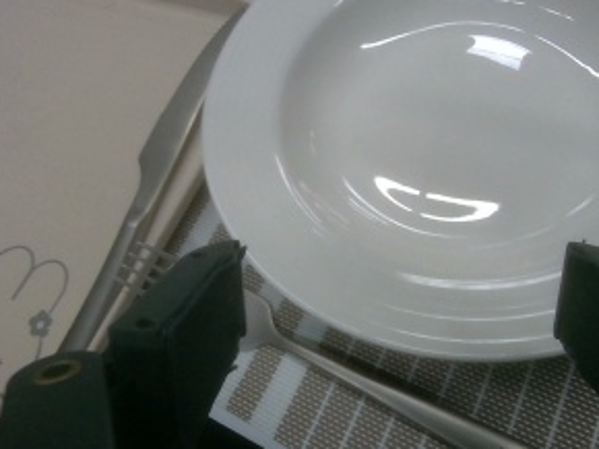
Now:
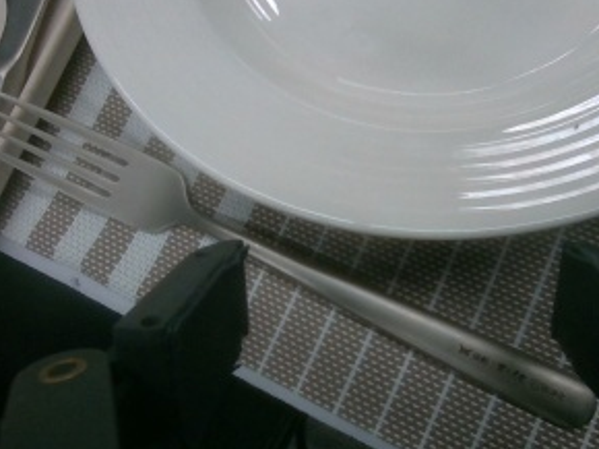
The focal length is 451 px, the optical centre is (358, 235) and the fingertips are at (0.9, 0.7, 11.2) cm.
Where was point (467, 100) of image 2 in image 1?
[491, 247]
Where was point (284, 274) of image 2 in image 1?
[352, 386]
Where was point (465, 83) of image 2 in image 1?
[489, 233]
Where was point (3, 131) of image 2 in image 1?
[134, 268]
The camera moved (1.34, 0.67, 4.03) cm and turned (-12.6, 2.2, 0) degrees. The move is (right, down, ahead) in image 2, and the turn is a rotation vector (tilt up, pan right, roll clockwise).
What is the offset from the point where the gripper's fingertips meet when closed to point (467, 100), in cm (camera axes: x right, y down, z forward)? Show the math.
Same point in image 1: (491, 247)
Lens distortion: small
With the camera's turn undone = (491, 247) rotated by (12.6, -2.2, 0) degrees = (475, 147)
Parallax in y = 147 - 100 = 47 px
Pixels from centre = 147 - 235 = -88 px
Depth = (focal length × move down - pixels from centre × move ahead) / parallax = (451 × 0.67 - (-88) × 4.03) / 47 = (302.17 - (-354.64)) / 47 = 656.81 / 47 = 14.0 cm
Right of the camera = (x - centre x) × depth / focal length = (467 - 358) × 14.0 / 451 = 3.4 cm
Down from the camera = (y - centre y) × depth / focal length = (100 - 235) × 14.0 / 451 = -4.2 cm
Offset = (right, down, depth) - fingertips = (3.4, -4.2, 14.0) - (0.9, 0.7, 11.2) = (2.5, -4.9, 2.8) cm
Would closing now pinch that exact spot? no
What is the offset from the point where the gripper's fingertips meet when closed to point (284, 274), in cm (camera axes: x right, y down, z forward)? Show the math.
Same point in image 1: (352, 386)
Lens distortion: small
With the camera's turn undone = (352, 386) rotated by (12.6, -2.2, 0) degrees = (335, 282)
Parallax in x = 335 - 284 = 51 px
Pixels from centre = 335 - 358 = -23 px
Depth = (focal length × move right - pixels from centre × move ahead) / parallax = (451 × 1.34 - (-23) × 4.03) / 51 = (604.34 - (-92.69)) / 51 = 697.03 / 51 = 13.7 cm
Right of the camera = (x - centre x) × depth / focal length = (284 - 358) × 13.7 / 451 = -2.2 cm
Down from the camera = (y - centre y) × depth / focal length = (274 - 235) × 13.7 / 451 = 1.2 cm
Offset = (right, down, depth) - fingertips = (-2.2, 1.2, 13.7) - (0.9, 0.7, 11.2) = (-3.1, 0.5, 2.5) cm
Would closing now pinch that exact spot? no
